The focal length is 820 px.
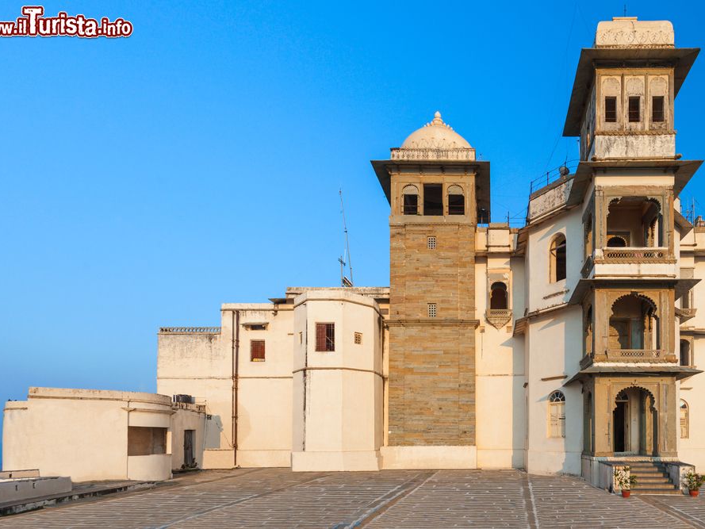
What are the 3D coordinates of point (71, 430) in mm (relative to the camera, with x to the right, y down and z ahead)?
(-11061, 6532, 32443)

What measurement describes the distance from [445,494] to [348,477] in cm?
733

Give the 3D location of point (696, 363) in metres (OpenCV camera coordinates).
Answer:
(15.99, 4.61, 37.76)

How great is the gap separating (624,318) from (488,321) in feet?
30.5

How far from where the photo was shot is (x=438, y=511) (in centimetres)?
2307

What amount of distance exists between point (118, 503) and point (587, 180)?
824 inches

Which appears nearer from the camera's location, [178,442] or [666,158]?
[666,158]

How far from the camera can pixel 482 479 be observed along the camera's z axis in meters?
33.1

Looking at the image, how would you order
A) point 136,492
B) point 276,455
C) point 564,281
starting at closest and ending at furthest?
point 136,492 < point 564,281 < point 276,455

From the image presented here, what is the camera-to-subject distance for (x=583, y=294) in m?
32.3

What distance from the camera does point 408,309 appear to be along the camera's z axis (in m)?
41.0

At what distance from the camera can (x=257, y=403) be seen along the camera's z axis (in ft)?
142

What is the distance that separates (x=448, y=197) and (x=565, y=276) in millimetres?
8361

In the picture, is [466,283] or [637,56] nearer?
[637,56]

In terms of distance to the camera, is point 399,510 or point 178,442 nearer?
point 399,510

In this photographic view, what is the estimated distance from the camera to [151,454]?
34837mm

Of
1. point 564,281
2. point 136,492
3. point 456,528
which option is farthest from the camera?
point 564,281

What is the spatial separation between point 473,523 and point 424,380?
1963 centimetres

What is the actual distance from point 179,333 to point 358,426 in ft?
40.0

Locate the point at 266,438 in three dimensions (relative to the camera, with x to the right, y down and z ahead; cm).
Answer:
(-449, 911, 4299)

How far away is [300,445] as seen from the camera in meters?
37.3

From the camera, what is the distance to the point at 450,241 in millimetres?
41452

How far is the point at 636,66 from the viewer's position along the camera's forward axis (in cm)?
3203
